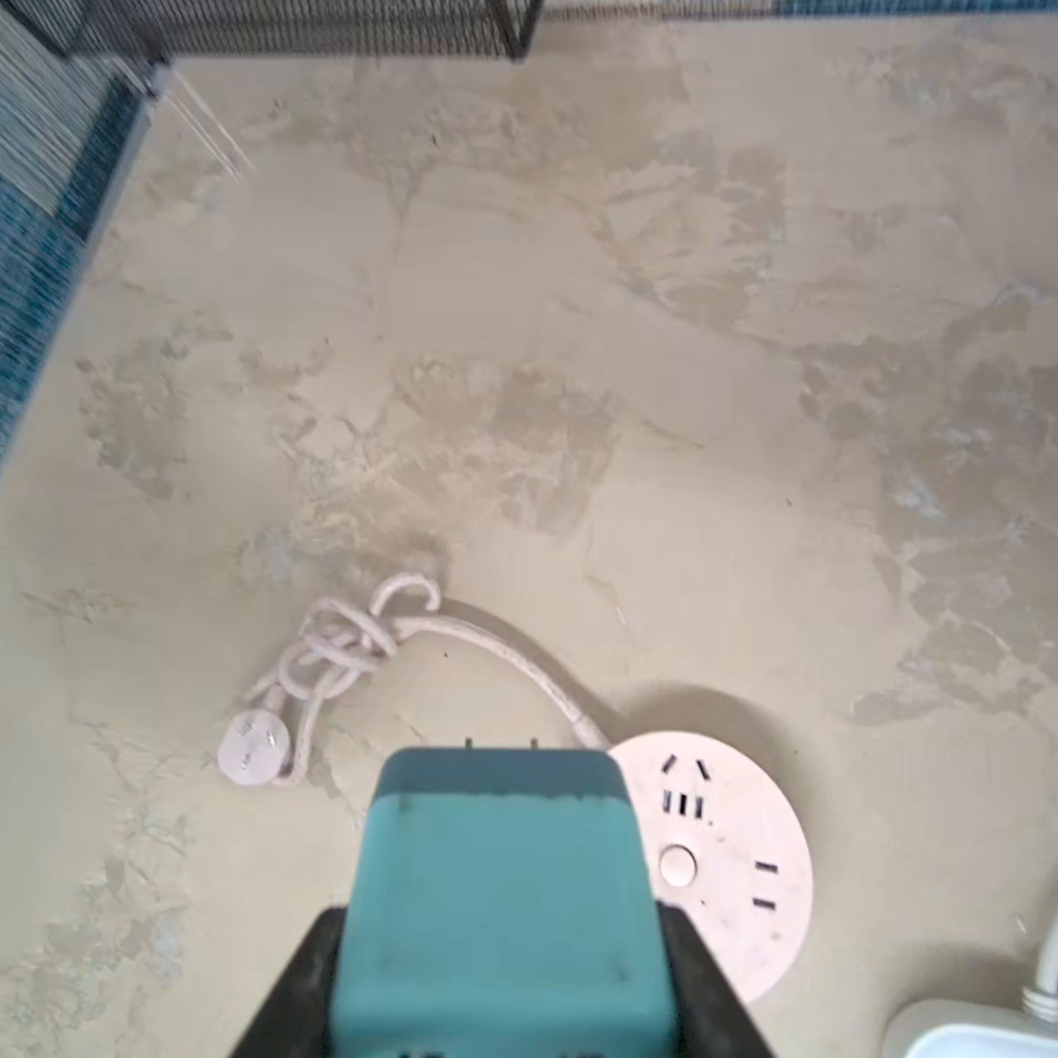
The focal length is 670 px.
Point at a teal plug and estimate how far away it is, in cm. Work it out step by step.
Location: (505, 1022)
Edges: (339, 951), (665, 956)
Size in pixels = √((665 − 339)² + (956 − 951)²) = 326 px
Real size ≈ 3.9 cm
Distance = focal length × real size / size in pixels = 670 × 3.9 / 326 = 8.0 cm
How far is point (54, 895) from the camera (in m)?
0.391
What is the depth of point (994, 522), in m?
0.288
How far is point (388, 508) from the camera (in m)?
0.379
